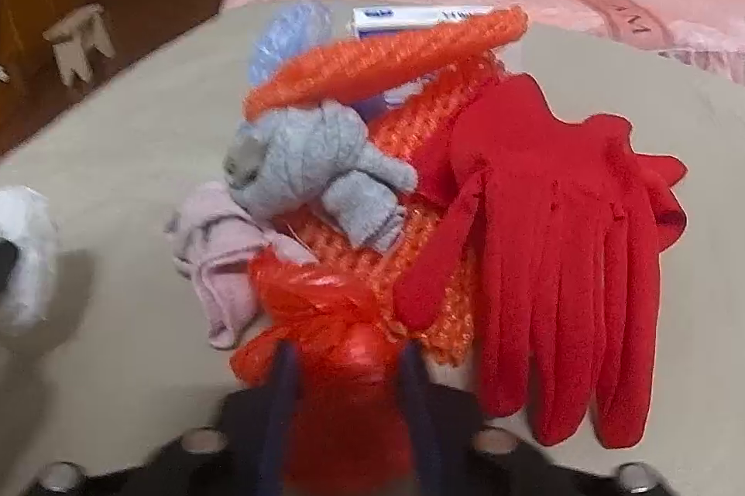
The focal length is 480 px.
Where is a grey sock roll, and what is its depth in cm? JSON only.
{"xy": [316, 173], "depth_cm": 16.1}
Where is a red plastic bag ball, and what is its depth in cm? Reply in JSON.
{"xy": [347, 421], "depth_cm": 11.9}
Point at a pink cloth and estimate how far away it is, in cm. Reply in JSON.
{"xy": [223, 251], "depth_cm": 16.7}
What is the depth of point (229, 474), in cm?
7.1
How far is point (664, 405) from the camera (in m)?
0.138
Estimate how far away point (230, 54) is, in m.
0.380
